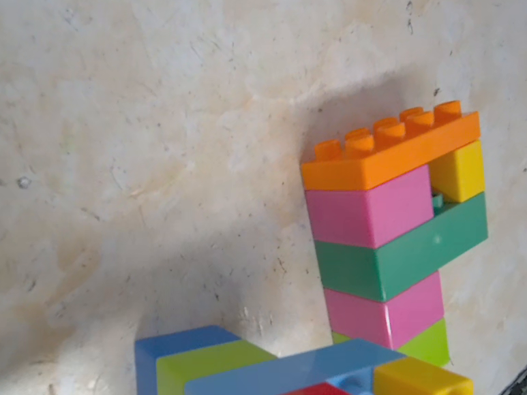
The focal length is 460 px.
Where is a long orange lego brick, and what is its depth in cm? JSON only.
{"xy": [408, 141], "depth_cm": 15.0}
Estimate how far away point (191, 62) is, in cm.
14.2
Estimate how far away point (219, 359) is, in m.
0.131
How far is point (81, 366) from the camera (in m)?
0.139
